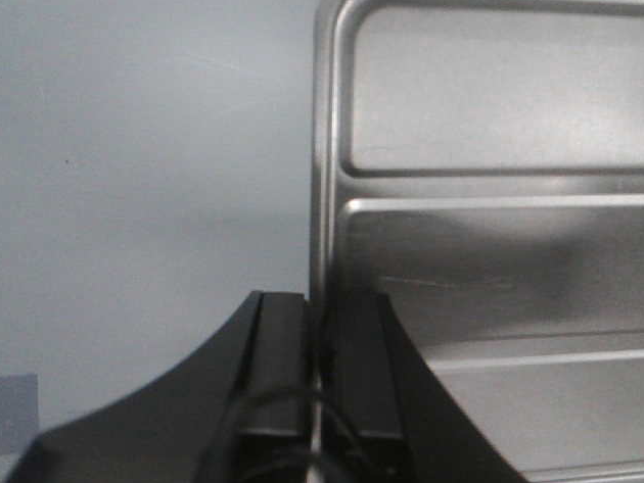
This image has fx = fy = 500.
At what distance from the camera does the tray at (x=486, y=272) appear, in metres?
0.150m
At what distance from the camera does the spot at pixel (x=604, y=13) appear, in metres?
0.120m
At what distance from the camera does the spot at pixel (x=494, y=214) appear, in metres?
0.145m
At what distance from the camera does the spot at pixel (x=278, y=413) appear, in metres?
0.077m
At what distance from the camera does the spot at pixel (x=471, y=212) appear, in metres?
0.143m
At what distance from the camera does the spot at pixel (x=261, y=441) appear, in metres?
0.074m
